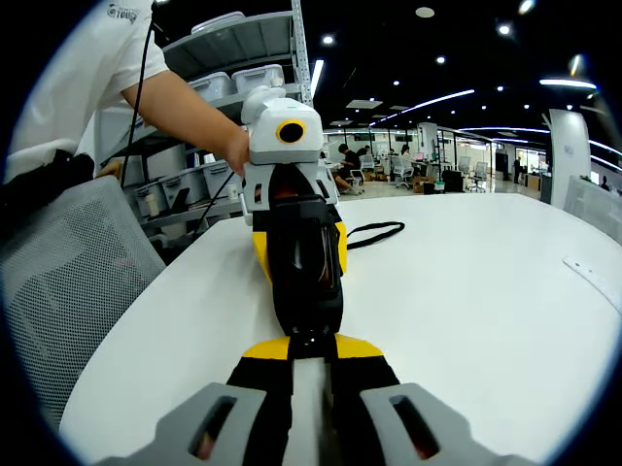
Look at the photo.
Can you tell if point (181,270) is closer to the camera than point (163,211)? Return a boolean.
true
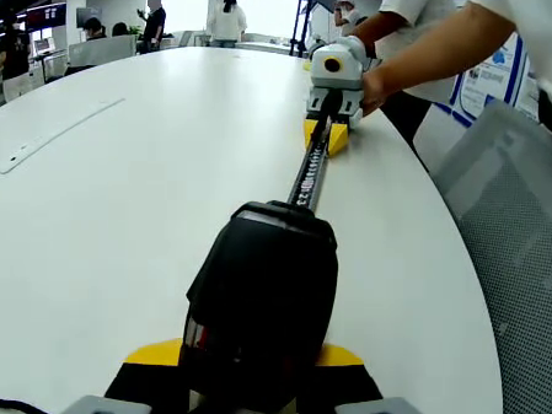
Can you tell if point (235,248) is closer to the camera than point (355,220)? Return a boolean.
true
